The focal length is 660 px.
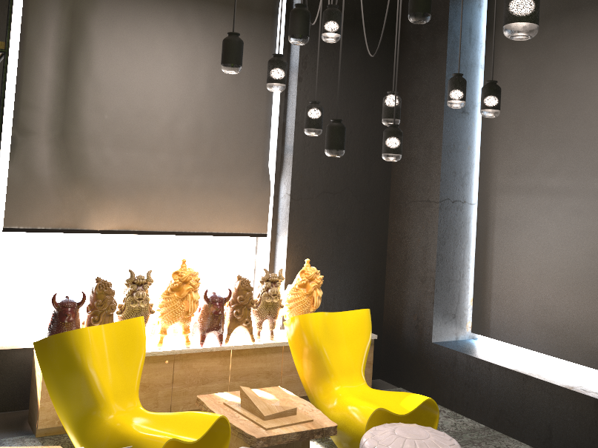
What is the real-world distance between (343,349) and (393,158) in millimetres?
29811

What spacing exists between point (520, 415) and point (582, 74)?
8.59ft

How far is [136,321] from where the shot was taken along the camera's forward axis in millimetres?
4124

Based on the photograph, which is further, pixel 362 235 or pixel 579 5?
pixel 362 235

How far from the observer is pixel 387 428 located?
3982mm

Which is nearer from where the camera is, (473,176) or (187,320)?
(187,320)

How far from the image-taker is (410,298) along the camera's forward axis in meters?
6.04

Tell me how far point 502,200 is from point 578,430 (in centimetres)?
194

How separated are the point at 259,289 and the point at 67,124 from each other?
1957mm

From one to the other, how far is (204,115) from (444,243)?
2371 mm

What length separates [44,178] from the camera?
4886 mm

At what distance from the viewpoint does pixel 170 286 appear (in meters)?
4.79

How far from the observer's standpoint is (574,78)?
16.6 feet

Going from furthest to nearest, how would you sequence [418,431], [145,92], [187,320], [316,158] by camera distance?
[316,158] → [145,92] → [187,320] → [418,431]

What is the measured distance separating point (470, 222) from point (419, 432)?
249cm

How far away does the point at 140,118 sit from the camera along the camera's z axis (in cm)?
522

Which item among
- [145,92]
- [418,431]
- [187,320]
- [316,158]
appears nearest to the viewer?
[418,431]

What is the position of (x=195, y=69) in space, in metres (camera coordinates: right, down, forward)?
(-0.88, -1.30, 5.43)

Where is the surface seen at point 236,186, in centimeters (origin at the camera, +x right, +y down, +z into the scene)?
(-54, -32, 570)

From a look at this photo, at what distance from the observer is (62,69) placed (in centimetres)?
489

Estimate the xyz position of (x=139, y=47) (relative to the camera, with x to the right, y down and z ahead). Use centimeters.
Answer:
(-129, -142, 517)

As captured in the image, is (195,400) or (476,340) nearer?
(195,400)

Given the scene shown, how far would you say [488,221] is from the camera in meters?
5.80
